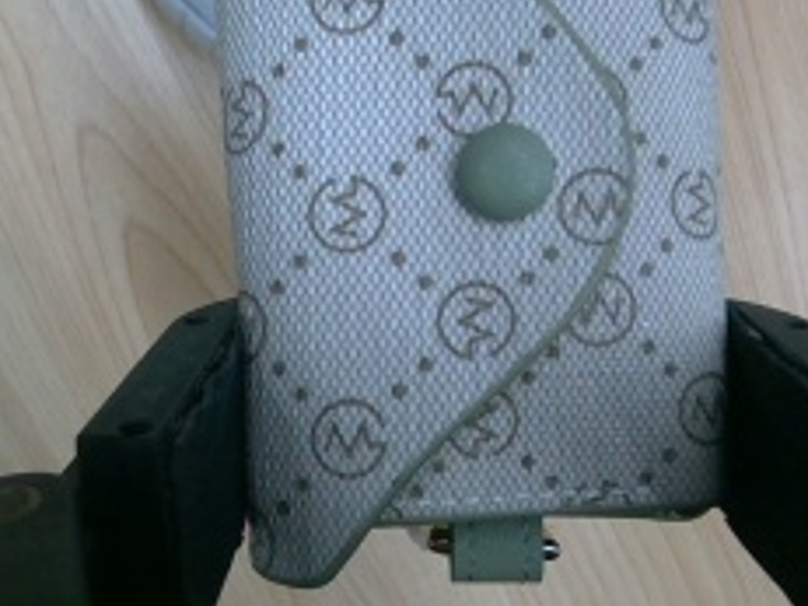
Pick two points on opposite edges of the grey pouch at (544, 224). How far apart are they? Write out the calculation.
Real size ~ 5.3 cm
Edges: (240, 233), (716, 220)
Apparent size = sqrt((716 - 240)**2 + (233 - 220)**2) = 476 px
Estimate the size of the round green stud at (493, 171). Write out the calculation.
Real size ~ 1.0 cm
Edges: (456, 171), (554, 171)
Apparent size = 554 - 456 = 98 px
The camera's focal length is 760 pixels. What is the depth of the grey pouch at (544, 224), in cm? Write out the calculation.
Distance from the camera = focal length * real size / apparent size = 760 * 5.3 / 476 = 8.5 cm
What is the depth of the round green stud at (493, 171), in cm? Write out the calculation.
Distance from the camera = focal length * real size / apparent size = 760 * 1.0 / 98 = 7.8 cm
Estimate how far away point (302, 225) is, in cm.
8.2
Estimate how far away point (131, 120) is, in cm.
20.6
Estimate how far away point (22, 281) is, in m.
0.201
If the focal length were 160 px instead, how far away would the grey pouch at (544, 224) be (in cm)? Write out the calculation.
Distance from the camera = focal length * real size / apparent size = 160 * 5.3 / 476 = 1.8 cm
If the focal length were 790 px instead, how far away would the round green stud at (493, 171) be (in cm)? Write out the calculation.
Distance from the camera = focal length * real size / apparent size = 790 * 1.0 / 98 = 8.1 cm
